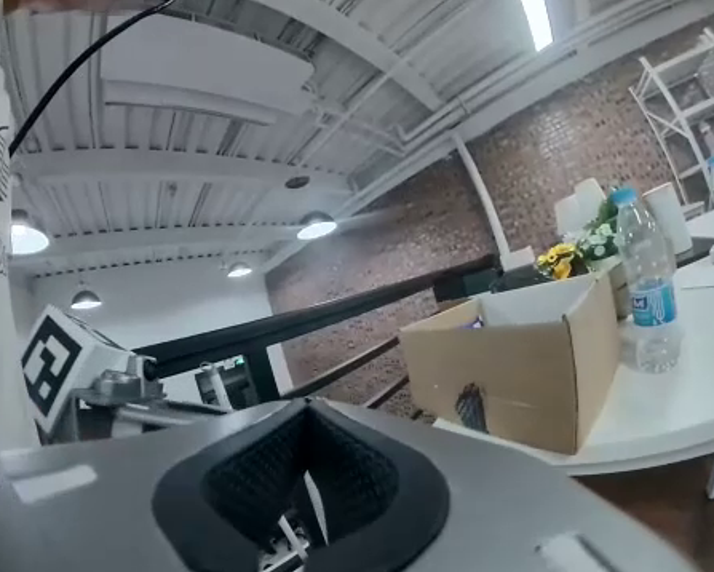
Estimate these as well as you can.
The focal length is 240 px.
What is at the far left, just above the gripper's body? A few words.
a black-and-white square marker
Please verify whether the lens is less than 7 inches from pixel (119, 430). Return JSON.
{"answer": true}
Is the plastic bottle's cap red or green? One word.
Blue
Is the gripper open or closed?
closed, fingertips together
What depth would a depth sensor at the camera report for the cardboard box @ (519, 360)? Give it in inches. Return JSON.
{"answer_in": 7.7}
